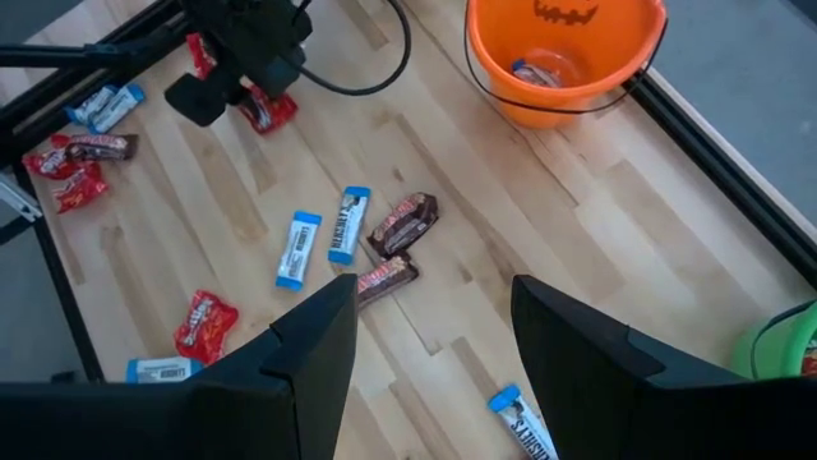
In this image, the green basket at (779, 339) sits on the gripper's right.
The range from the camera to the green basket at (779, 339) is 30.1 centimetres.
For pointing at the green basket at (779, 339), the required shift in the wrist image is down.
